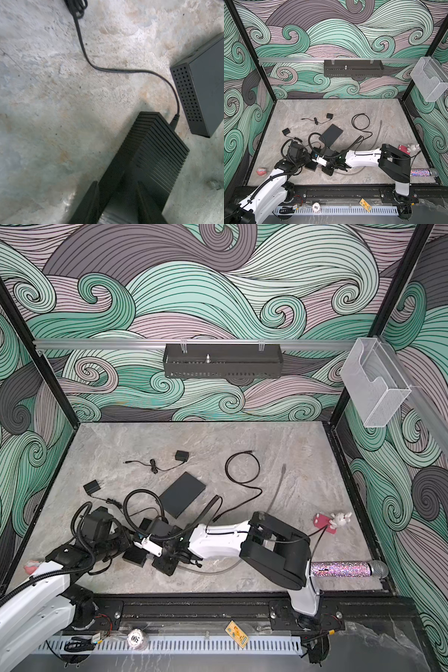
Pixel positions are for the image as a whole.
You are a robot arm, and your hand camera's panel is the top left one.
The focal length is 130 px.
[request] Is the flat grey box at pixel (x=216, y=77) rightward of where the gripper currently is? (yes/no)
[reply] yes
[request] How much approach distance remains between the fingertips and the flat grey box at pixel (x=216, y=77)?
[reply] 11.6 cm in the pointing direction.
